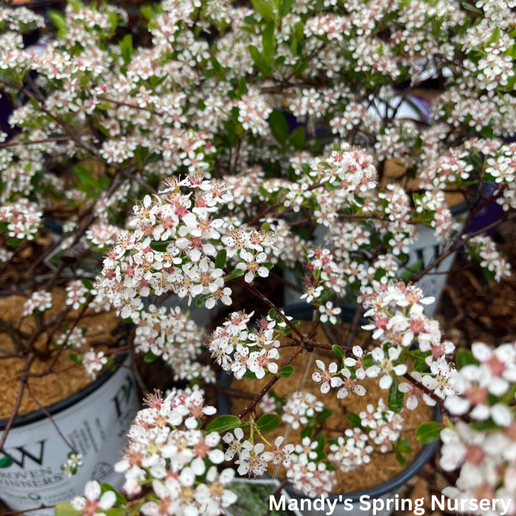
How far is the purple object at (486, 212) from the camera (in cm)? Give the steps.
Endpoints: (492, 182), (475, 230)
Actual size ~ 5.4 cm
Size in the image = sqrt((492 - 475)**2 + (230 - 182)**2) = 51 px
Focal length ~ 470 px
Distance from the camera = focal length * actual size / size in the image = 470 * 5.4 / 51 = 49.8 cm
